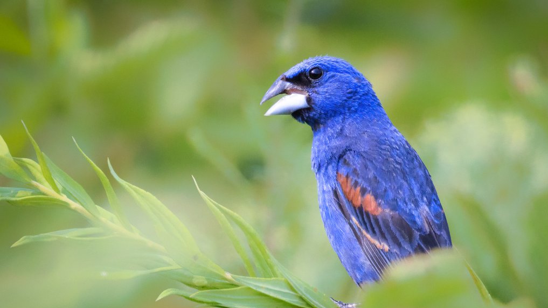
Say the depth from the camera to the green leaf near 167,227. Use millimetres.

roughly 356 millimetres

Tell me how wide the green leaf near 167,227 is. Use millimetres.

roughly 9 millimetres

